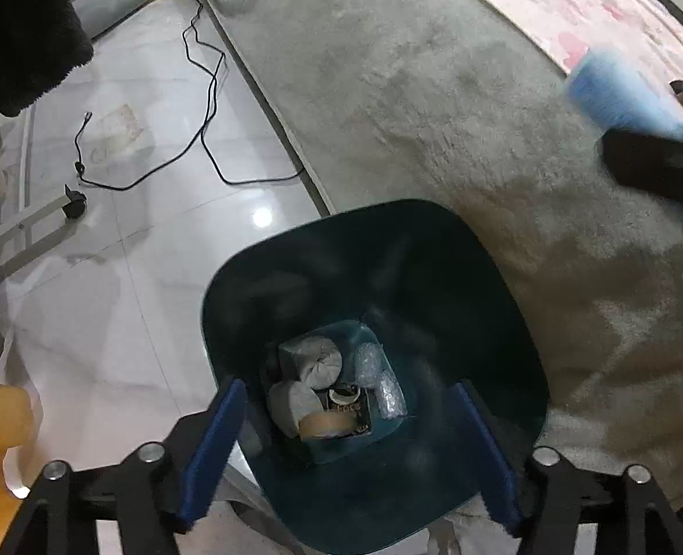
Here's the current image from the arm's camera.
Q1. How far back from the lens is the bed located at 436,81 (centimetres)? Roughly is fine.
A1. 23 cm

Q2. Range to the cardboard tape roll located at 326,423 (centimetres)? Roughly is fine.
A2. 41 cm

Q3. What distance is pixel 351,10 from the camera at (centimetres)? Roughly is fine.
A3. 27 cm

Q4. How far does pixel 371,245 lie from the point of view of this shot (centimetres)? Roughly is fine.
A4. 30 cm

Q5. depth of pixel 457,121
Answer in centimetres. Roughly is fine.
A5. 23 cm

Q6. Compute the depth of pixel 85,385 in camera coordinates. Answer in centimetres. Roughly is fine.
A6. 42 cm

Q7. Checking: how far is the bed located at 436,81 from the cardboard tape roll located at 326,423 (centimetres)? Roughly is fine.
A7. 38 cm

